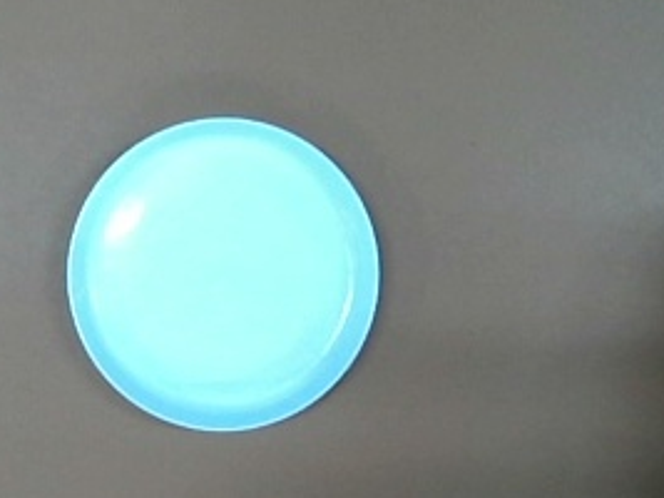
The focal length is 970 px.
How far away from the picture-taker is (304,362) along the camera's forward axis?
591mm

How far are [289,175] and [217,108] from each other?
0.196 ft

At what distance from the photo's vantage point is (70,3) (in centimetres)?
58.3

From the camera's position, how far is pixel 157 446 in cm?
58.4

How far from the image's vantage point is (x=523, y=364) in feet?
2.015

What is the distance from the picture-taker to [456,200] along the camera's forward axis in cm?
61.0

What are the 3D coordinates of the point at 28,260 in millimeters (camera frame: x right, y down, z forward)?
(-185, 6, 577)

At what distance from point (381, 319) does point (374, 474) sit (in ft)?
0.318

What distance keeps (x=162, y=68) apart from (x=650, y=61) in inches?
11.55

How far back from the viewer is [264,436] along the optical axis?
59.3 cm

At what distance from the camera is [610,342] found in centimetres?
62.1

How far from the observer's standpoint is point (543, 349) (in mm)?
616

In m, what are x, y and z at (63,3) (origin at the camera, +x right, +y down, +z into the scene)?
(-0.161, -0.145, 0.582)

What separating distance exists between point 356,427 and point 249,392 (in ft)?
0.233

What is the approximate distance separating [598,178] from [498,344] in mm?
117

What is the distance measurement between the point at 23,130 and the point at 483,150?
0.279m

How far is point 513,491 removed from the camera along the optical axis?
2.009 feet

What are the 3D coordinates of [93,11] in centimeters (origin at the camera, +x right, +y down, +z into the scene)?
(-14.3, -14.1, 58.4)
